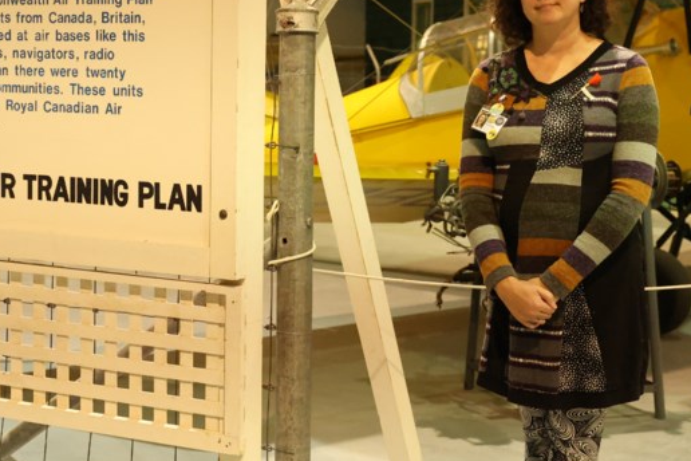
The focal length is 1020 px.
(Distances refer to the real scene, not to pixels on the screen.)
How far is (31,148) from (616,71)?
4.06ft

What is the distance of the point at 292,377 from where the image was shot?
1.96m

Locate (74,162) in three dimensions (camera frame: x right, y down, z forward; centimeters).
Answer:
(-56, -14, 211)

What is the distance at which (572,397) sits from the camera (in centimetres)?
214

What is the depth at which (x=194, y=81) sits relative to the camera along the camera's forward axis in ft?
6.52

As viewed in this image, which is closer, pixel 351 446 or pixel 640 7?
pixel 351 446

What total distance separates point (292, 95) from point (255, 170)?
0.61ft

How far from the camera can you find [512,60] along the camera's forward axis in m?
2.25

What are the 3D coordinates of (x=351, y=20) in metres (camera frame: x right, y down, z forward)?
(0.07, -2.49, 12.00)

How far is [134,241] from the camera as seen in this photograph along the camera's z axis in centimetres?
207

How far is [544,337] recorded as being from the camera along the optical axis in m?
2.15

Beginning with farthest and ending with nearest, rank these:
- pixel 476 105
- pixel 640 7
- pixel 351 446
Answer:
pixel 640 7 → pixel 351 446 → pixel 476 105

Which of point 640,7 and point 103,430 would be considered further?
point 640,7

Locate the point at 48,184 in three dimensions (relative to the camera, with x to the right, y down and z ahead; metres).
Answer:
(-0.62, -0.10, 2.13)

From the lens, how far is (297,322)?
6.44 ft

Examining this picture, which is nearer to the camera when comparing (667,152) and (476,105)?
(476,105)

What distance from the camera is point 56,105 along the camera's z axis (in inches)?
82.6

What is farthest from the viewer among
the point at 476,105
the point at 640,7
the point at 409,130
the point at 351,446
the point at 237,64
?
the point at 409,130

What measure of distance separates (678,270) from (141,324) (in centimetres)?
361

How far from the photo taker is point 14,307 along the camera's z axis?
88.3 inches

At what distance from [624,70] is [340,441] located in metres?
2.09

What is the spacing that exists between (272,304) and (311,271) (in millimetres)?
208

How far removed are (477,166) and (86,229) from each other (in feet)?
2.81
